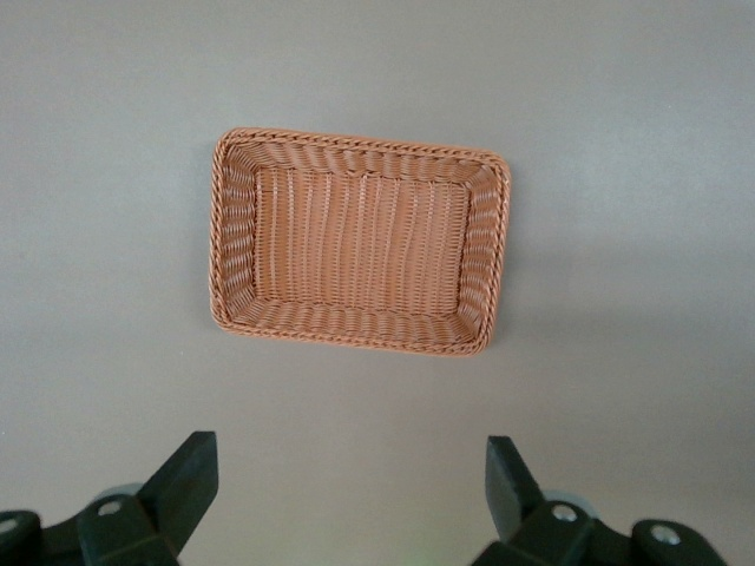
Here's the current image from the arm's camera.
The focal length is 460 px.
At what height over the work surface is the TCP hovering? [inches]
Roughly 17.6 inches
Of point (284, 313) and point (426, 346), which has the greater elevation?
Point (426, 346)
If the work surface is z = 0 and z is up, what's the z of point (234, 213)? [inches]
Roughly 1.4 inches
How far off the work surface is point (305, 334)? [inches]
Roughly 2.4 inches
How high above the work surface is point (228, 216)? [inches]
Roughly 1.7 inches
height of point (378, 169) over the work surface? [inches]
Roughly 0.8 inches
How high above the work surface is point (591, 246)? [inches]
Roughly 0.0 inches
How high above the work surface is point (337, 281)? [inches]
Roughly 0.0 inches
